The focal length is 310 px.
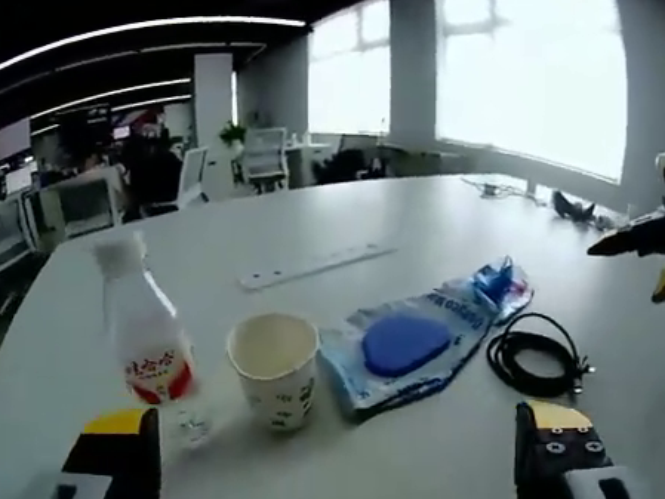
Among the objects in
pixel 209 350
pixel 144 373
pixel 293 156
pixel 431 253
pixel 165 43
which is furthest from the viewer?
pixel 165 43

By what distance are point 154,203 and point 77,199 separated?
572 millimetres

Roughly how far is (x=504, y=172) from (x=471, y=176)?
921 mm

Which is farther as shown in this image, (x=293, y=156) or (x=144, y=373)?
(x=293, y=156)

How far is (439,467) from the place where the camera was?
0.188 meters

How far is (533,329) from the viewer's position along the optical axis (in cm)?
34.4

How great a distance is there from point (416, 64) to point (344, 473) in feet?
10.737

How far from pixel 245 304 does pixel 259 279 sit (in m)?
0.072

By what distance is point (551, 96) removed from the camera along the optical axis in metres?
1.734

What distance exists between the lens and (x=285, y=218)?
2.558 ft

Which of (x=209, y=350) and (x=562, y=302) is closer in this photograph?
(x=209, y=350)

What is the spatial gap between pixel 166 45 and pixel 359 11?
3034mm

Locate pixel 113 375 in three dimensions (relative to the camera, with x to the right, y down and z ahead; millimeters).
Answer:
(-242, 133, 263)

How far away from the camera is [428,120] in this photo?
2.742 m

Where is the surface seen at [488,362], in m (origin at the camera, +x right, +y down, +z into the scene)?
(0.171, 0.119, 0.297)

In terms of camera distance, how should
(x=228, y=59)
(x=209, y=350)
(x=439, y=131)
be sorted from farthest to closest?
(x=228, y=59) > (x=439, y=131) > (x=209, y=350)

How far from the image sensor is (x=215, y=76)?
189.55 inches

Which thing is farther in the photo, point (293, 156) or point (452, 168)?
point (293, 156)

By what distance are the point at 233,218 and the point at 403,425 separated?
27.01 inches

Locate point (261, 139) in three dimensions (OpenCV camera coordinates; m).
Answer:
(-0.739, -1.164, 3.119)

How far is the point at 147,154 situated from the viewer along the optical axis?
70.37 inches

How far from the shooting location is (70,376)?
0.812 feet

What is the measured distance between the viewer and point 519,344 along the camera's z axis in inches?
12.32
